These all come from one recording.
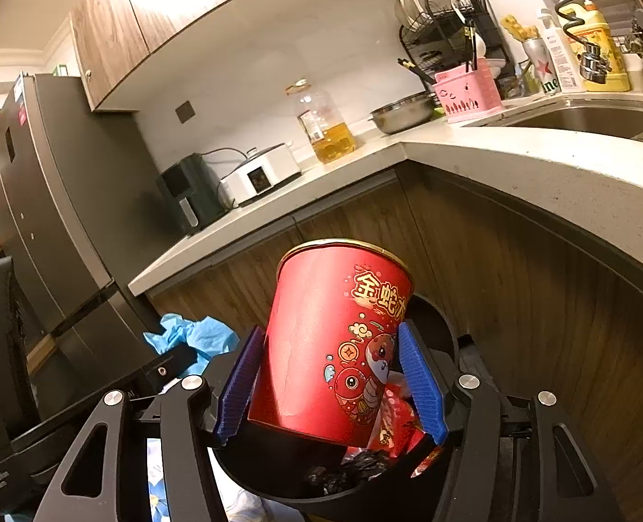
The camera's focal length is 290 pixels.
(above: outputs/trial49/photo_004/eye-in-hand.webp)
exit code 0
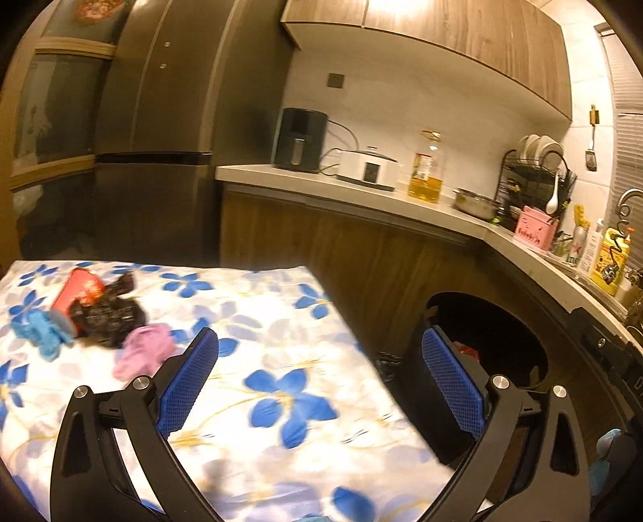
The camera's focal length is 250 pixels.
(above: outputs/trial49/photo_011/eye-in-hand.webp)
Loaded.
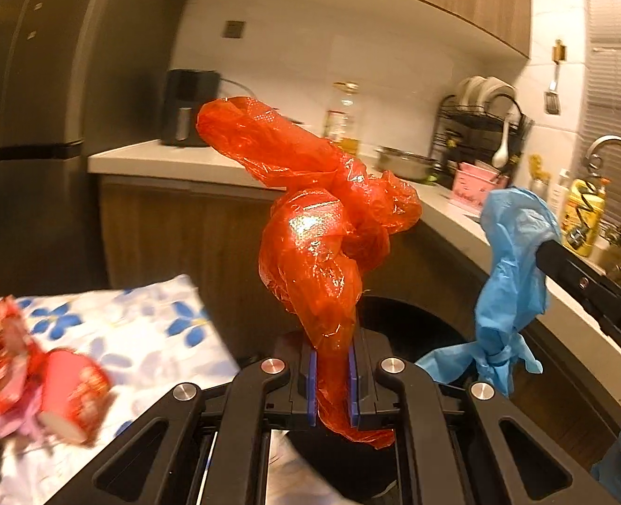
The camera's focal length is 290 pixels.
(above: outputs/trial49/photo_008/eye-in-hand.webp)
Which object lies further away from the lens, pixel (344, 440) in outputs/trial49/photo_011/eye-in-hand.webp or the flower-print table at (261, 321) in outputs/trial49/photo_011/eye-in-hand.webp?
The flower-print table at (261, 321) in outputs/trial49/photo_011/eye-in-hand.webp is further.

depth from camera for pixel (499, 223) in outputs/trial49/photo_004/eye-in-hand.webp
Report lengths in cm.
It's roughly 35.0cm from the lens.

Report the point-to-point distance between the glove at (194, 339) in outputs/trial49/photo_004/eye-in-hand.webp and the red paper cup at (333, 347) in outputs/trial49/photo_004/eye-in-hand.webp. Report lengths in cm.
approx 12.4cm

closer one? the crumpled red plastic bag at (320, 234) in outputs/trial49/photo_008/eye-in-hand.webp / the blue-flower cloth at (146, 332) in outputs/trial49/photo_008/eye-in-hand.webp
The crumpled red plastic bag is closest.

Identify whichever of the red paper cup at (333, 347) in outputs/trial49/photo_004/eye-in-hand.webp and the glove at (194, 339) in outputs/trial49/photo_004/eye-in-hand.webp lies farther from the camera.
The glove, I'd say.

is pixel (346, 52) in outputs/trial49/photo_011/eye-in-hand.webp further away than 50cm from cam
Yep.

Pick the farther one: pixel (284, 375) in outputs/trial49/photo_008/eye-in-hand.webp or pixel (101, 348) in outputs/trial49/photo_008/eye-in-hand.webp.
That would be pixel (101, 348) in outputs/trial49/photo_008/eye-in-hand.webp.

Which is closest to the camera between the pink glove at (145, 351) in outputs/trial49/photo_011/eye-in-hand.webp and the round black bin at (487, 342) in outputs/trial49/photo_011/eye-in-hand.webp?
The pink glove, by the look of it.

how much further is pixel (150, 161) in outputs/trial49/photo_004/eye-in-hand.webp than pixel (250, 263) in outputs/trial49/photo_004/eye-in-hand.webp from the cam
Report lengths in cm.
Around 35.7cm, I think.

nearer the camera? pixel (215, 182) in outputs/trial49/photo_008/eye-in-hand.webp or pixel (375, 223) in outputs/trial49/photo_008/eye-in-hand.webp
The closer one is pixel (375, 223) in outputs/trial49/photo_008/eye-in-hand.webp.

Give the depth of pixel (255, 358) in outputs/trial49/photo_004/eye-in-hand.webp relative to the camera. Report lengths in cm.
About 10.0cm.

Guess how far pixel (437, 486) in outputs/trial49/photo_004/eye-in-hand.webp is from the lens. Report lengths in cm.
Looks like 15.8cm.

